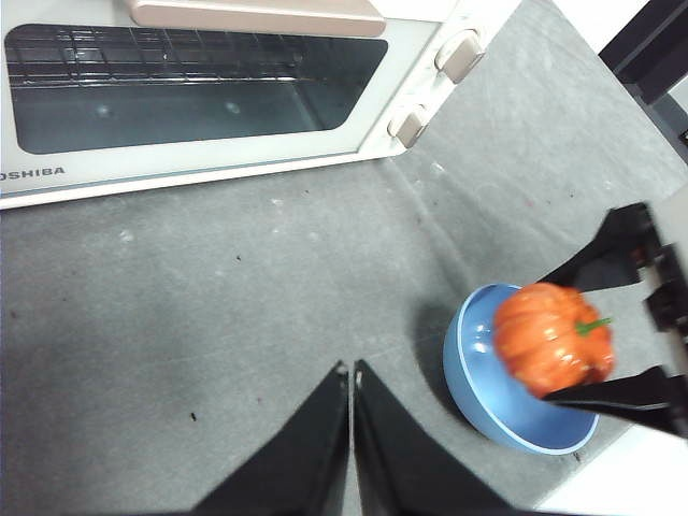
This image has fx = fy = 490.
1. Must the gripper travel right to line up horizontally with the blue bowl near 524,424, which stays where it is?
Yes
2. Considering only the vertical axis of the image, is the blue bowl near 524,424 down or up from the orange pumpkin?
Down
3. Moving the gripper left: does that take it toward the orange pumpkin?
No
